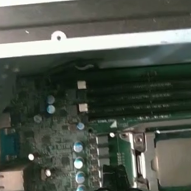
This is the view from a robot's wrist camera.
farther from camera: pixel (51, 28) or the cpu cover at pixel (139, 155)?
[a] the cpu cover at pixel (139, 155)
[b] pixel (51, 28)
[a]
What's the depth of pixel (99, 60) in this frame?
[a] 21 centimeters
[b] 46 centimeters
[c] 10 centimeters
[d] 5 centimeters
[a]
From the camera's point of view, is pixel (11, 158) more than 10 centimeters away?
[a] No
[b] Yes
[b]
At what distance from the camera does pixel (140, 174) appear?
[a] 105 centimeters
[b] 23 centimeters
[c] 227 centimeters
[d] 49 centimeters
[b]
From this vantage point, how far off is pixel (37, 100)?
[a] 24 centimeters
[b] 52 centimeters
[a]
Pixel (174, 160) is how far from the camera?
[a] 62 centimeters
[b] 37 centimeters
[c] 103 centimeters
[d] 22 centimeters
[d]
